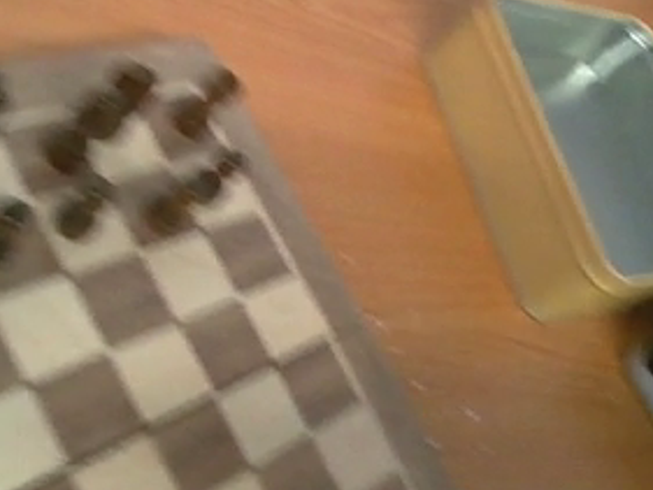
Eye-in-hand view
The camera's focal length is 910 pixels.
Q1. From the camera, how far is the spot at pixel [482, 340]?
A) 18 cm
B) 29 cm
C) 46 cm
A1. C) 46 cm

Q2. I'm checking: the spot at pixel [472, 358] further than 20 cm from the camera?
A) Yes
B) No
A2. A) Yes

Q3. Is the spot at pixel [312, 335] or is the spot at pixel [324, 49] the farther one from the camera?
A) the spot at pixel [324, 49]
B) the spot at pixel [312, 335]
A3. A) the spot at pixel [324, 49]

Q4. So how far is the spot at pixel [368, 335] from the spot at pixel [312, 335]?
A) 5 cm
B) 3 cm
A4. B) 3 cm

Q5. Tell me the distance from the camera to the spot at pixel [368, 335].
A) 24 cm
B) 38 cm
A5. B) 38 cm

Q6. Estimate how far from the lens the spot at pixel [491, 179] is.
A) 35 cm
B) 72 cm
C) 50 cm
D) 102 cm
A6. C) 50 cm

